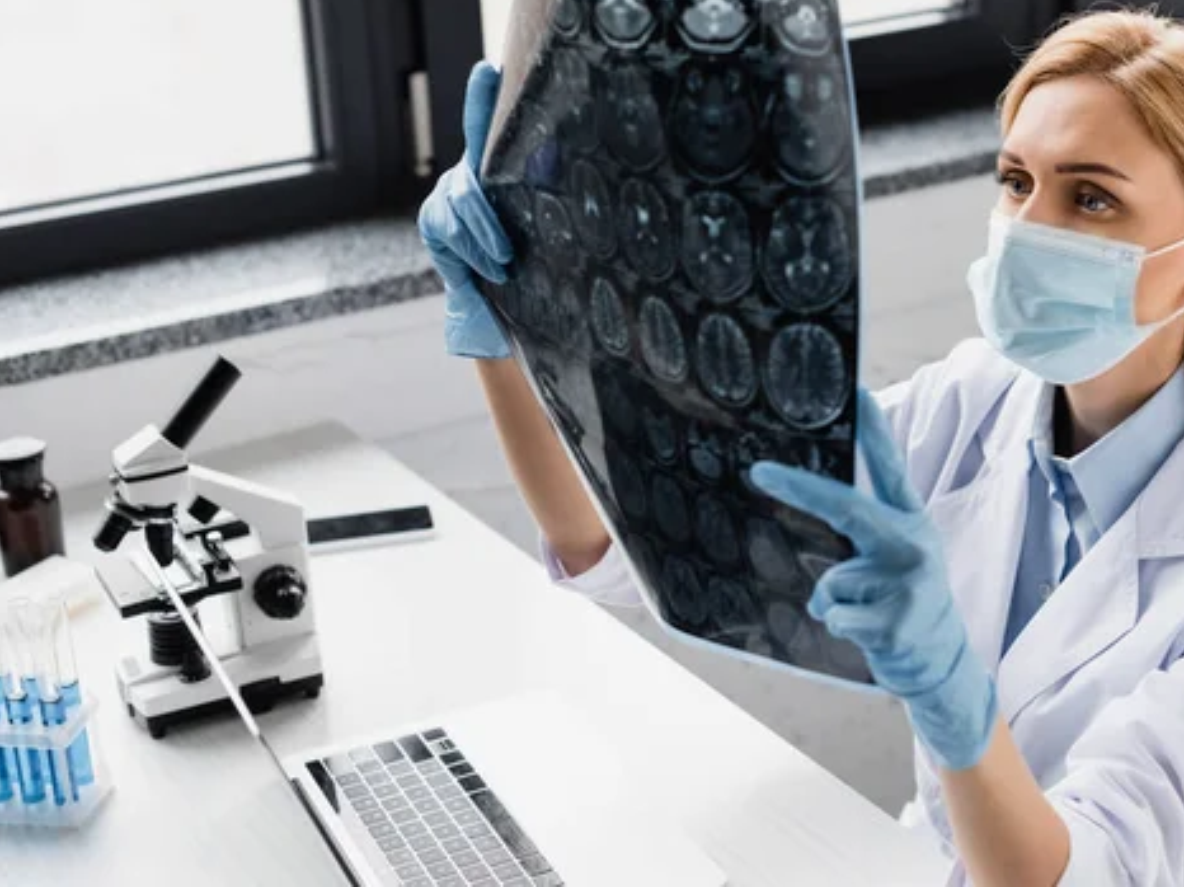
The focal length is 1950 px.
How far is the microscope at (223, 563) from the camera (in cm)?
155.7
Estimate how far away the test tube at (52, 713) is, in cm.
139.6
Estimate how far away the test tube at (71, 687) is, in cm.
140.9
